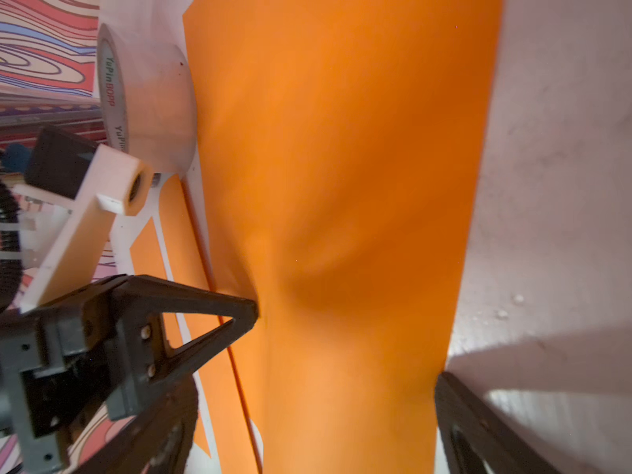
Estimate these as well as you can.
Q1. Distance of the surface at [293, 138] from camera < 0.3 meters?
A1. yes

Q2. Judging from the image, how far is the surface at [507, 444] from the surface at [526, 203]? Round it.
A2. about 0.06 meters

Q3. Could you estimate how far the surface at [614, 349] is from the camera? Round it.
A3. about 0.06 meters

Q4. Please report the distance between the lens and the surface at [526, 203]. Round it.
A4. about 0.07 meters

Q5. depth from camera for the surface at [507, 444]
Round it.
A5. about 0.06 meters

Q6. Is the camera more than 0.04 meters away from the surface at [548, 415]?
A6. yes

